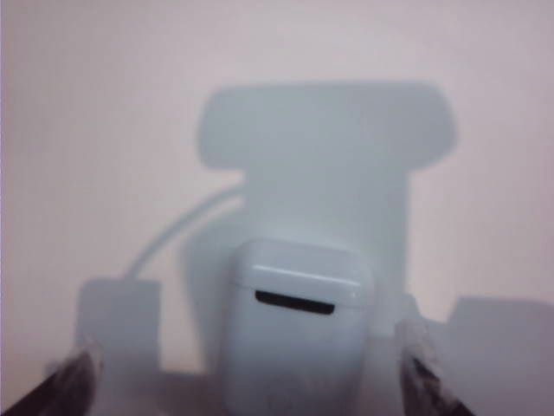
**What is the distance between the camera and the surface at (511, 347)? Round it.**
About 5 inches.

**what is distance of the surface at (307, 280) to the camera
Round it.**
The depth is 4 inches.

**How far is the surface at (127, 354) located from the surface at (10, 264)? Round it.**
Approximately 2 inches.

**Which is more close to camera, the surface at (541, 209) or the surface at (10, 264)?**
Going with the surface at (541, 209).

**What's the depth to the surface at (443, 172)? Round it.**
5 inches or so.

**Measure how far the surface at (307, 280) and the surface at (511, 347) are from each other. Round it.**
Around 3 inches.

